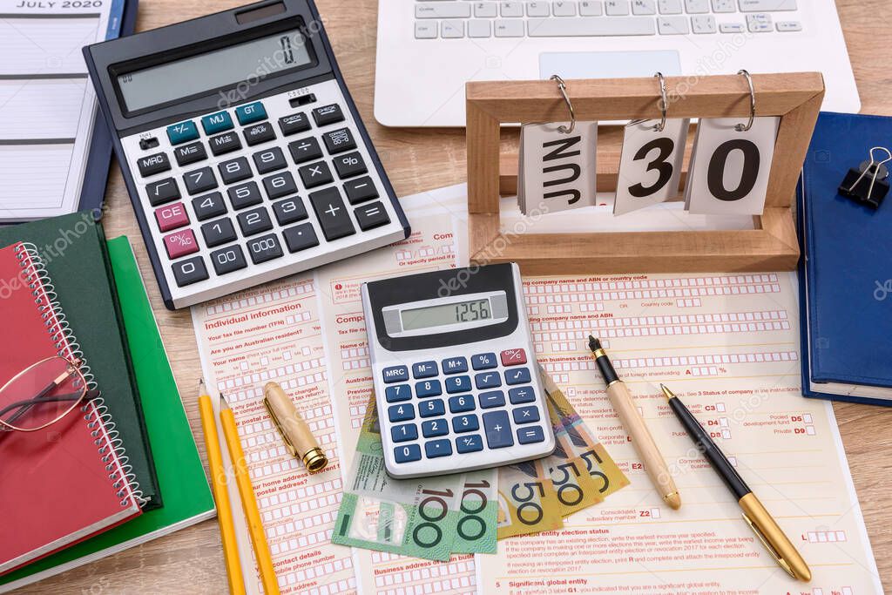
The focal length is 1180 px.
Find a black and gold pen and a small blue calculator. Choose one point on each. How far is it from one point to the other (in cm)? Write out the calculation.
Black and gold pen: at (742, 495), depth ~ 63.0 cm
Small blue calculator: at (455, 371), depth ~ 65.6 cm
Gap in the image plane ~ 16.6 cm
Depth gap = 65.6 - 63.0 = 2.6 cm
Total distance = sqrt(gap in the image plane**2 + depth gap**2) = sqrt(16.6**2 + 2.6**2) = 16.8 cm
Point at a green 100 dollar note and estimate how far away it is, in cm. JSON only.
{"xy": [396, 504], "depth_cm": 64.1}
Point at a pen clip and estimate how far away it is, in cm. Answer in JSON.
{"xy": [769, 546], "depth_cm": 62.2}
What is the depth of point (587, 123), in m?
0.639
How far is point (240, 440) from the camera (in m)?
0.662
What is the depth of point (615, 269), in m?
0.704
